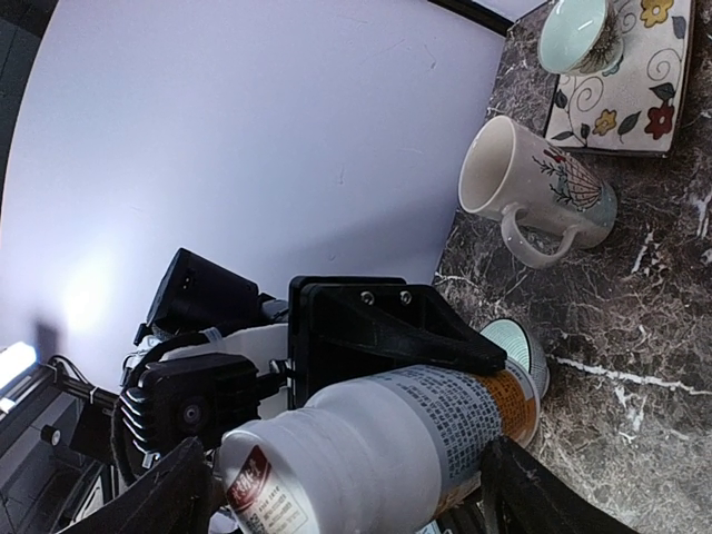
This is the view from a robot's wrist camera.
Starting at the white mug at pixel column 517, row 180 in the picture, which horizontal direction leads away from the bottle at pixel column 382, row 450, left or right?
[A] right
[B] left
[A] right
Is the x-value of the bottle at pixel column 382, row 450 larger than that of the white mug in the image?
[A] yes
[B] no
[B] no
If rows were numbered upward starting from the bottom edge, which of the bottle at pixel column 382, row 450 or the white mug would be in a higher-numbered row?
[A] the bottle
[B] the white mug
[B] the white mug
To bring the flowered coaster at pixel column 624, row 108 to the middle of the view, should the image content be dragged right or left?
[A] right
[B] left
[B] left
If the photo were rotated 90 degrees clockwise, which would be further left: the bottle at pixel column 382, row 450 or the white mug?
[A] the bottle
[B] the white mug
[A] the bottle
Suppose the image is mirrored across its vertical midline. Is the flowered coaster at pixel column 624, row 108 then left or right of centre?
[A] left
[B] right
[A] left
